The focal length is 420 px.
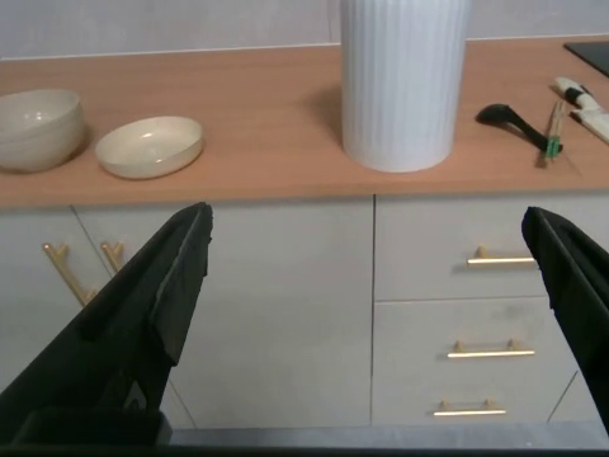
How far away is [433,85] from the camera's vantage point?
15.02 inches

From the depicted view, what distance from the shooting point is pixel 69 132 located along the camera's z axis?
1.632 ft

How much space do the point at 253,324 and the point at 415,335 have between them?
239mm

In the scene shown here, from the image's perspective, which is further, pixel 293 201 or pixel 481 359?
pixel 481 359

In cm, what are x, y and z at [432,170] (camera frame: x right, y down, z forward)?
(13.7, -6.1, 43.1)

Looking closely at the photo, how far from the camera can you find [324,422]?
0.79 metres

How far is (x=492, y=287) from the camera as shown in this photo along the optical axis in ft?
1.75

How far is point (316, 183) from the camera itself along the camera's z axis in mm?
432

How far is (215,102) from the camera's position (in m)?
0.64

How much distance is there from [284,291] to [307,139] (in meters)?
0.20

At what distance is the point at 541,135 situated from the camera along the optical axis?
459 mm

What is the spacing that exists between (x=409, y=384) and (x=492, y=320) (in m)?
0.20

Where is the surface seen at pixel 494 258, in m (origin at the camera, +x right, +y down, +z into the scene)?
(0.237, 0.037, 0.498)

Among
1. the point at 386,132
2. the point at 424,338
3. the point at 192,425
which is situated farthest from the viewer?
the point at 192,425

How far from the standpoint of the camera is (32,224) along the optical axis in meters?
0.51

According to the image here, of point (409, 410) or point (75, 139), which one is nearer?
point (75, 139)

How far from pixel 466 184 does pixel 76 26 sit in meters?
0.84

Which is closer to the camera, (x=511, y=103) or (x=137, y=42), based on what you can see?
(x=511, y=103)

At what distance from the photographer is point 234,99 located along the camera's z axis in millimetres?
642

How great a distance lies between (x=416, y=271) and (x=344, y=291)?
0.327 feet

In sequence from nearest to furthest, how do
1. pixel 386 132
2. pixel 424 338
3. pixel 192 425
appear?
pixel 386 132, pixel 424 338, pixel 192 425

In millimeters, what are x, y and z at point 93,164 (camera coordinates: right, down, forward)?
(-244, -75, 505)

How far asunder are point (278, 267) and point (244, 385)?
11.71 inches
